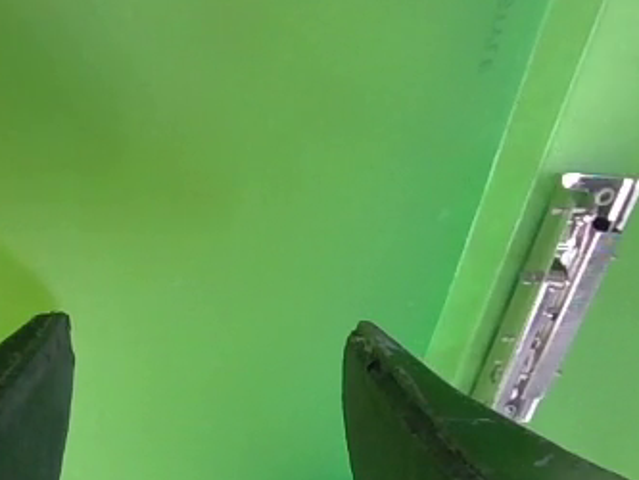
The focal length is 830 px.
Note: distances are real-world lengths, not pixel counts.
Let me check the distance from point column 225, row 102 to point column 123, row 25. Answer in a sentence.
My estimate is 3 cm.
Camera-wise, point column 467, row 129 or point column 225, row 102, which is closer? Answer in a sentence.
Pretty sure it's point column 225, row 102.
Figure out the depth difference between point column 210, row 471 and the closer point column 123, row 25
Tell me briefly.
Around 9 cm deeper.
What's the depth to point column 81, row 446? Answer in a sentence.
It's 22 cm away.
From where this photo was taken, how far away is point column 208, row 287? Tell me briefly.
Depth: 21 cm.
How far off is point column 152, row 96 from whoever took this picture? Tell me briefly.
17 cm or so.
